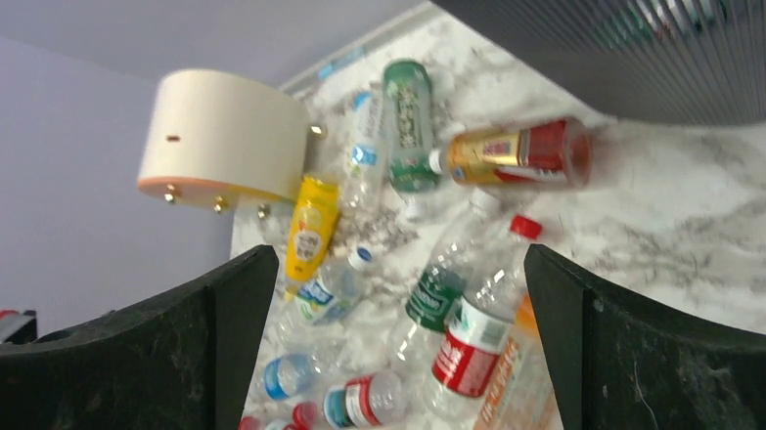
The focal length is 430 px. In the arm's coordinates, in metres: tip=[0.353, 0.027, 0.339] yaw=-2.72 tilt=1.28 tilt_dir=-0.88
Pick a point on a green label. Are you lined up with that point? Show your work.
Green label: pixel (430, 305)
Spot straight below the gripper: (646, 295)
Gap right in the image: about -0.205 m
Gap up in the image: about 0.000 m
Image right, in the arm's axes = (cos(yaw), sin(yaw)) = (cos(-2.72), sin(-2.72)) = (-0.912, -0.409)
Image up, in the arm's axes = (-sin(yaw), cos(yaw)) = (0.409, -0.912)
Move = gap right * image right + gap up * image up = -0.205 * (-0.912, -0.409) + 0.000 * (0.409, -0.912) = (0.187, 0.084) m
New position = tip + move = (0.353, 0.027) + (0.187, 0.084) = (0.540, 0.111) m
Length of the move = sqrt(0.187^2 + 0.084^2) = 0.205 m
Lined up (within 0.02 m)? 0.205 >= 0.02, so no
